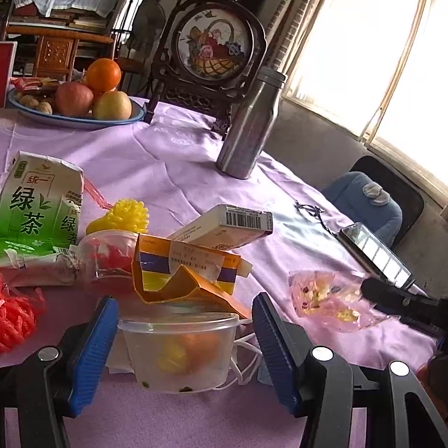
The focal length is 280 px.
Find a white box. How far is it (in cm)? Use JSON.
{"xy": [226, 225], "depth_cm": 17.1}
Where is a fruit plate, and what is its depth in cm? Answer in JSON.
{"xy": [76, 121], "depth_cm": 43.0}
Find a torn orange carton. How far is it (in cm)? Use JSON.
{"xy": [185, 277], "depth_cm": 14.7}
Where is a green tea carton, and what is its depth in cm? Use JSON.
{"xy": [37, 207], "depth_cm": 19.9}
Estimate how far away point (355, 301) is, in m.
0.189
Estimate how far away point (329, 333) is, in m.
0.239
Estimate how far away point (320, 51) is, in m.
1.166
